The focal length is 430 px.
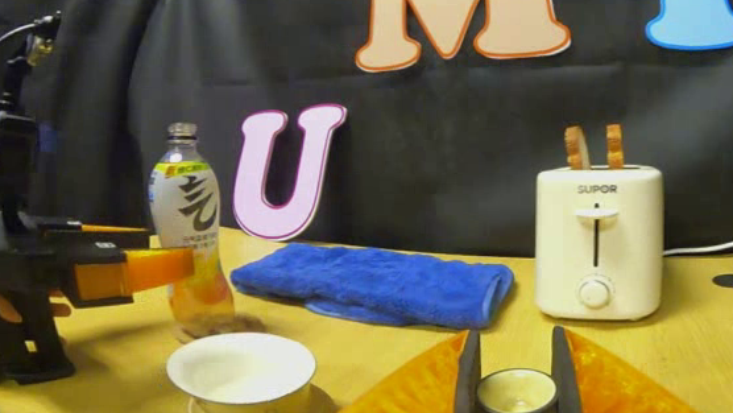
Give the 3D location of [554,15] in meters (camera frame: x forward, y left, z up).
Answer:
(0.544, -0.276, 0.340)

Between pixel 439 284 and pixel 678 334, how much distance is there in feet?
0.840

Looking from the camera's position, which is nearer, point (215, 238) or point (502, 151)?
point (215, 238)

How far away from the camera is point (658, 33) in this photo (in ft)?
1.477

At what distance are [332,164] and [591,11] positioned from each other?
571mm

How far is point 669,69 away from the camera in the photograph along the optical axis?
459 mm

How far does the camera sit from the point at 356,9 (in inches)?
28.70

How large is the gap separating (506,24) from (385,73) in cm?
24.3

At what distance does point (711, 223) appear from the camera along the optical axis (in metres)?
0.468

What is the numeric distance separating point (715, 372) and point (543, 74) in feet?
1.765

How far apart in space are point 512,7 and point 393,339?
0.577 m

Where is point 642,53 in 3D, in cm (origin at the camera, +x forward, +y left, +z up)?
(47.8, -39.3, 25.5)

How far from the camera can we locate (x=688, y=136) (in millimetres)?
457

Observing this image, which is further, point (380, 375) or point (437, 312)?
point (437, 312)

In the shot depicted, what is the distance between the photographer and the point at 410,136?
0.747 meters

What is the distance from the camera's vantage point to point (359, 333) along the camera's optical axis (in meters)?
0.422

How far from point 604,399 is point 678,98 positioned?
583mm

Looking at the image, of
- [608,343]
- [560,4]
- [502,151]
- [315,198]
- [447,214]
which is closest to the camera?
[608,343]

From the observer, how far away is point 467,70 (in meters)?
0.652

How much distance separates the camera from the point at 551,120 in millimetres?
599

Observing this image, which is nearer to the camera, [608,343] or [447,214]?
[608,343]

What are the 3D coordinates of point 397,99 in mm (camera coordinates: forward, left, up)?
(738, -50, 216)

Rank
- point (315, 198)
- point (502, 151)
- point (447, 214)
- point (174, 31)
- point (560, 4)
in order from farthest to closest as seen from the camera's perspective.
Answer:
point (174, 31), point (315, 198), point (447, 214), point (502, 151), point (560, 4)
